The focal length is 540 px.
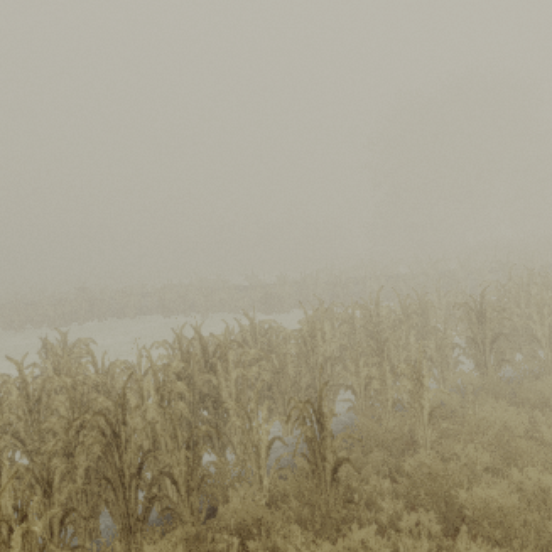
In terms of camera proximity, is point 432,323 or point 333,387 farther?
point 432,323

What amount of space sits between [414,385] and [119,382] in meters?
4.16

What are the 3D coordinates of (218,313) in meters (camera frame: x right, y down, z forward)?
(-3.01, 1.84, 27.01)

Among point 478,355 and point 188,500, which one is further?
point 478,355

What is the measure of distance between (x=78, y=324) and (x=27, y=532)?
24356mm

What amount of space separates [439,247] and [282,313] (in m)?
20.9

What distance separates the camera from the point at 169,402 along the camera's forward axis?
21.7 ft

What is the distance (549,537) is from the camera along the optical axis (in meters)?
5.19

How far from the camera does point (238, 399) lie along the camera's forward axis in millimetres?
8075

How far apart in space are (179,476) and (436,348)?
20.9 feet

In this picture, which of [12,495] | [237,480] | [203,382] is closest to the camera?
[12,495]

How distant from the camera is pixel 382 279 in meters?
24.0

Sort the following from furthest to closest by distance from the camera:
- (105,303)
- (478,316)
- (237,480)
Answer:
(105,303), (478,316), (237,480)

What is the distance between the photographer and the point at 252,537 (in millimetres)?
5977

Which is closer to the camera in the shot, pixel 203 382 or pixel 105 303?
pixel 203 382

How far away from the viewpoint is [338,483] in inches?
240

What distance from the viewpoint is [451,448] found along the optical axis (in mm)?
7115

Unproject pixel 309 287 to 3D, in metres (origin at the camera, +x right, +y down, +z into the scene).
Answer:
(1.37, 0.50, 24.77)
